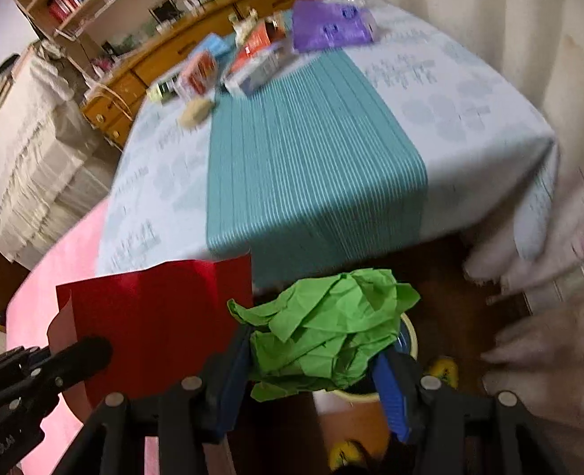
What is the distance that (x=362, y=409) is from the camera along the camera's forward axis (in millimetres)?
690

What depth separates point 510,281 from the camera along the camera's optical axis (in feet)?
1.745

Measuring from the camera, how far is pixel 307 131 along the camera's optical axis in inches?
11.74

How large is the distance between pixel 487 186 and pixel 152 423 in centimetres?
33.1

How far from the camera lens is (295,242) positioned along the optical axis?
11.05 inches

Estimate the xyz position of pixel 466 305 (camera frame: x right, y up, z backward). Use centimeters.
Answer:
(52.9, -19.9, -68.7)

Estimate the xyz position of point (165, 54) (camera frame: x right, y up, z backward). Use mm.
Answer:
(-524, 752, -845)

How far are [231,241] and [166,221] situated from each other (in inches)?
4.56

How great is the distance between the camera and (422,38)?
1.044 ft

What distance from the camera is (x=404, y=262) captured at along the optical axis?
0.824 meters

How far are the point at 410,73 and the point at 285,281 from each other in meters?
0.328

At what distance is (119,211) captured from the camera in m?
0.393

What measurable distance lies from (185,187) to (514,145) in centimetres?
39.4

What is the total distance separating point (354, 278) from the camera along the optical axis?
0.099 metres

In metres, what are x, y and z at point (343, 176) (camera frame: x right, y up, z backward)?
(0.048, 0.059, -0.253)

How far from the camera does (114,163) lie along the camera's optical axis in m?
1.197

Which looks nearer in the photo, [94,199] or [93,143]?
[93,143]

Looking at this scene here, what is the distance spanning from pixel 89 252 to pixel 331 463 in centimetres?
94.9

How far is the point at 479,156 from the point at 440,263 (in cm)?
65.0

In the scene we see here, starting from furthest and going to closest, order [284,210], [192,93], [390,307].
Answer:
[192,93] > [284,210] > [390,307]

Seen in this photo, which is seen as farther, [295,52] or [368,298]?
[295,52]

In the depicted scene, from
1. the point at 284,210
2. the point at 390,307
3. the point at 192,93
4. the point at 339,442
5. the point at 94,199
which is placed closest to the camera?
the point at 390,307

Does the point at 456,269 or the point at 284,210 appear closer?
the point at 284,210
